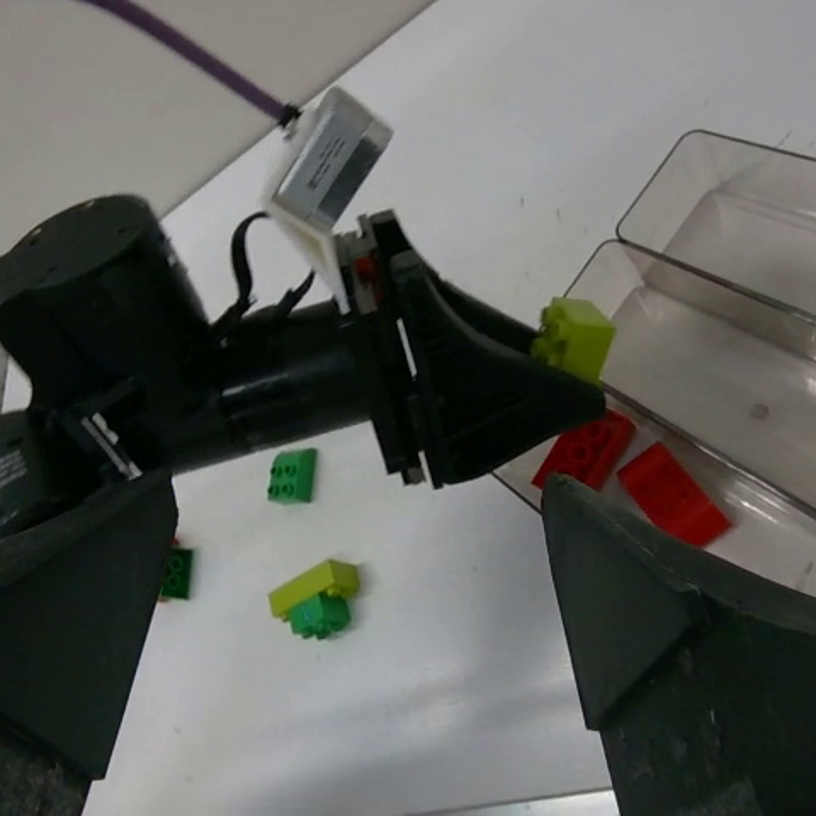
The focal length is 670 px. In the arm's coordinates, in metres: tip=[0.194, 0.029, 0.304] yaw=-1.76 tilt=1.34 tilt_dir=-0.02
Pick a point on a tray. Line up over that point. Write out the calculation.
Tray: pixel (776, 223)
Going straight down, the gripper lands at: (696, 611)
Offset right in the picture ≈ 0.086 m
Offset up in the picture ≈ 0.221 m
Picture right, in the arm's axes = (cos(yaw), sin(yaw)) = (cos(-1.76), sin(-1.76)) = (-0.188, -0.982)
Picture up, in the arm's axes = (-sin(yaw), cos(yaw)) = (0.982, -0.188)
Move = offset right × picture right + offset up × picture up = 0.086 × (-0.188, -0.982) + 0.221 × (0.982, -0.188) = (0.201, -0.126) m
New position = tip + move = (0.194, 0.029) + (0.201, -0.126) = (0.395, -0.097) m
Distance to move = √(0.201² + (-0.126)²) = 0.237 m
Lined up to begin with (within 0.02 m)? 0.237 ≥ 0.02, so no
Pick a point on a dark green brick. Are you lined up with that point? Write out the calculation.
Dark green brick: pixel (291, 475)
Going straight down, the gripper lands at: (696, 611)
Offset right in the picture ≈ -0.288 m
Offset up in the picture ≈ 0.125 m
Picture right, in the arm's axes = (cos(yaw), sin(yaw)) = (cos(-1.76), sin(-1.76)) = (-0.188, -0.982)
Picture up, in the arm's axes = (-sin(yaw), cos(yaw)) = (0.982, -0.188)
Move = offset right × picture right + offset up × picture up = -0.288 × (-0.188, -0.982) + 0.125 × (0.982, -0.188) = (0.177, 0.259) m
New position = tip + move = (0.194, 0.029) + (0.177, 0.259) = (0.371, 0.288) m
Distance to move = √(0.177² + 0.259²) = 0.314 m
Lined up (within 0.02 m)? 0.314 ≥ 0.02, so no
